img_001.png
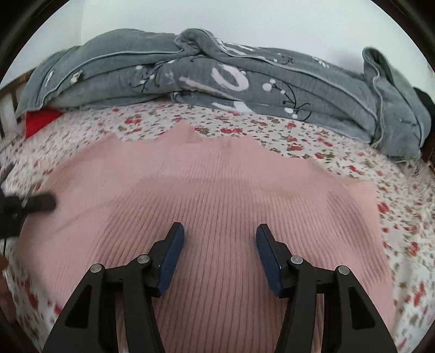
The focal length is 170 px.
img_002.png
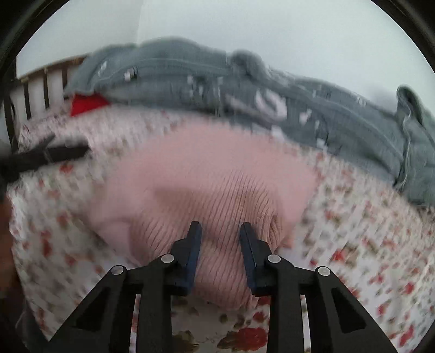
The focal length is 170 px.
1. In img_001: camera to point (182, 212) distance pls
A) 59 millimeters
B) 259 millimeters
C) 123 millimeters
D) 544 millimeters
C
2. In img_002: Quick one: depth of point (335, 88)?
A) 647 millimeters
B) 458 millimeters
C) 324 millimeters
B
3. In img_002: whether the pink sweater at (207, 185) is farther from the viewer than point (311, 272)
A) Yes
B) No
A
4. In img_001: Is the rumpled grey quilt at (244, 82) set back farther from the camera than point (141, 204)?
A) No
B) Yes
B
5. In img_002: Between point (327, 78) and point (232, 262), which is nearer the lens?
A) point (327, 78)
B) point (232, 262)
B
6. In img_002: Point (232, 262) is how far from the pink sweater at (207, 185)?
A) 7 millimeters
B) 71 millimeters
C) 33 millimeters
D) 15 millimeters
B
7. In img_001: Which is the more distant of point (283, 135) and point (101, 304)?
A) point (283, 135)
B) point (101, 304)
A
